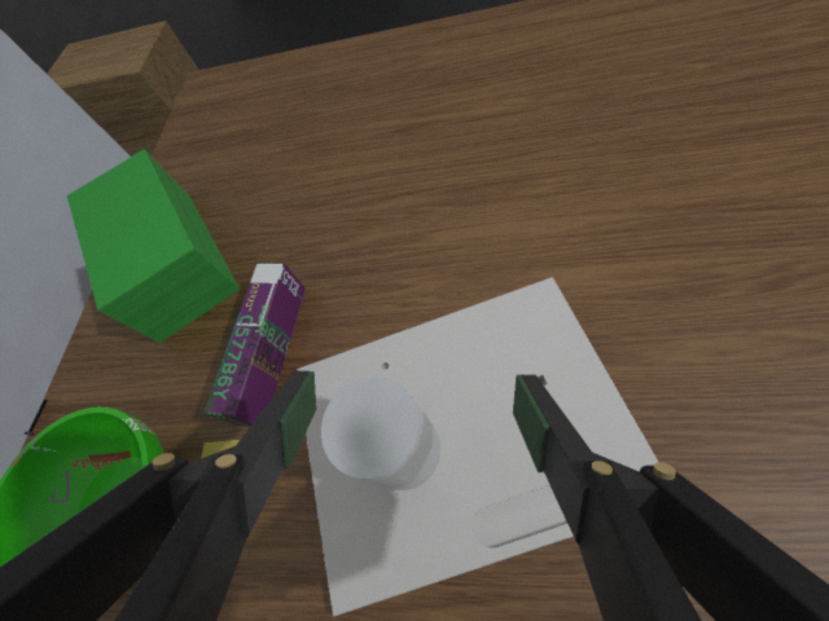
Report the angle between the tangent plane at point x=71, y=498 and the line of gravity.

approx. 55°

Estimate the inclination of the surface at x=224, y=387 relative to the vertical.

approx. 90°

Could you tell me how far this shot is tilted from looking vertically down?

approx. 30°

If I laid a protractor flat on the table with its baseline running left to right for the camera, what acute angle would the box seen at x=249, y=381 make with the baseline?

approx. 82°

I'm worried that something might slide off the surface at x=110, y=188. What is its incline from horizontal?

approx. 0°

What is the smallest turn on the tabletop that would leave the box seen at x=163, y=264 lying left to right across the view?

approx. 55°

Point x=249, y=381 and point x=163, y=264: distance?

approx. 4.1 inches

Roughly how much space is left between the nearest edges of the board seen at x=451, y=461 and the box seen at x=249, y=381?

approx. 0.6 inches

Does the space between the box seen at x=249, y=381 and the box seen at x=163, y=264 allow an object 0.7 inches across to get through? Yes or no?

yes

